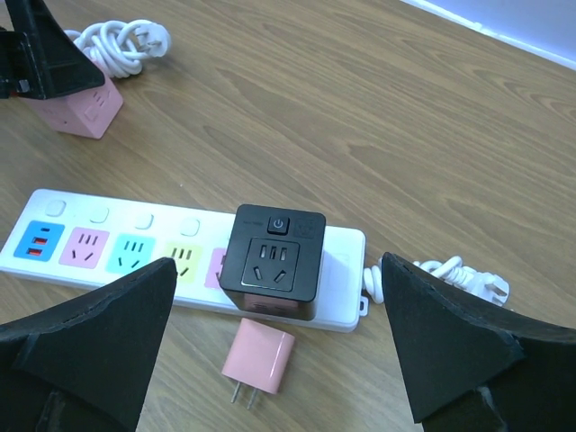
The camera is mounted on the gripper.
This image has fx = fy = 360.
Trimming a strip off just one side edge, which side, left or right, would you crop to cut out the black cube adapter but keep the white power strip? Right.
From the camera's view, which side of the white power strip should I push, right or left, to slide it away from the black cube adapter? Right.
